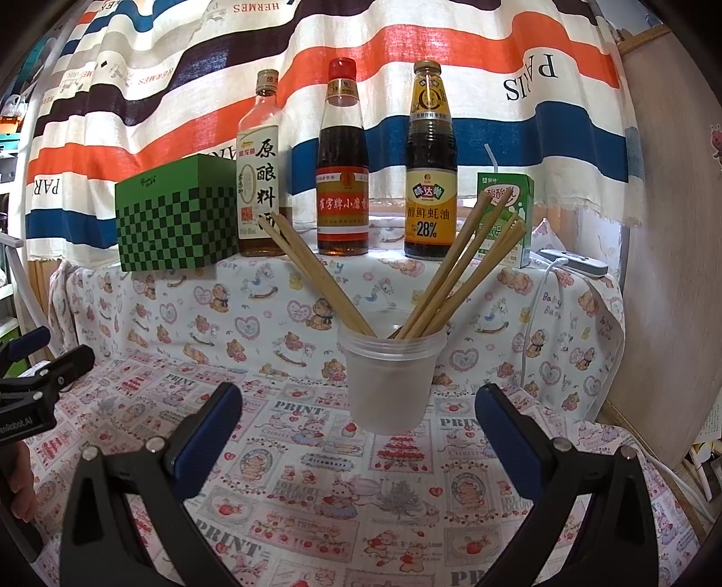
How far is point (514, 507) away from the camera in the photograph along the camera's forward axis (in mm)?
142

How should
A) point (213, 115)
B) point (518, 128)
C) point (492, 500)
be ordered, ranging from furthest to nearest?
point (213, 115), point (518, 128), point (492, 500)

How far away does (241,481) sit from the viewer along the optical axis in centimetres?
17.3

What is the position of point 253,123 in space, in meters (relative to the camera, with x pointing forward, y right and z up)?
(0.267, -0.130, 0.223)

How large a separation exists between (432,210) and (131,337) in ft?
1.61

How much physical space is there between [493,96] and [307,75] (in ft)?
0.80

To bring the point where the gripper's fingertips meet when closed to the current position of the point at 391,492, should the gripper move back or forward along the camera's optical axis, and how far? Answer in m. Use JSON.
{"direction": "forward", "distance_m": 0.045}

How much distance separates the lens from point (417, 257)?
0.29 metres

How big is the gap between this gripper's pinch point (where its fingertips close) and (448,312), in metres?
0.09

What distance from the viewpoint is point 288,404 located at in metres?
0.28

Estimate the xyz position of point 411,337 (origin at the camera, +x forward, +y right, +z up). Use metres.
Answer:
(0.202, 0.039, -0.024)

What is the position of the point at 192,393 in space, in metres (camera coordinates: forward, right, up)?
(0.278, -0.202, -0.108)

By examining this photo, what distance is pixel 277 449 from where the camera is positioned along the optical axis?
0.21 m

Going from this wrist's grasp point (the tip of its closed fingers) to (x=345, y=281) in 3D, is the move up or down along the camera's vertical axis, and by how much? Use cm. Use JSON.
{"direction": "up", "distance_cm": 6.1}

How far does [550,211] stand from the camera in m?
0.35

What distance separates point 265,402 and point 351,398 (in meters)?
0.10

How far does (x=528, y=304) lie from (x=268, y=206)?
1.055ft

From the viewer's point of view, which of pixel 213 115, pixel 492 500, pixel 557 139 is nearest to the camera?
pixel 492 500

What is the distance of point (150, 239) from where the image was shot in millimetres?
270

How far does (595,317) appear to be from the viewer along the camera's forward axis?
0.858 feet

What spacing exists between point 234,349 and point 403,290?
0.742 feet

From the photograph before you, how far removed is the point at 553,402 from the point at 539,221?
0.27m

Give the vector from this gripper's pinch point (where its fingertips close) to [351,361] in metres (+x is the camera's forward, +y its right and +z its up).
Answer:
(0.096, -0.007, -0.010)

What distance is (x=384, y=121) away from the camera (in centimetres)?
28.0

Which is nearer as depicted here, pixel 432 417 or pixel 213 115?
pixel 432 417

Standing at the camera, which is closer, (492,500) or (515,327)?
(492,500)
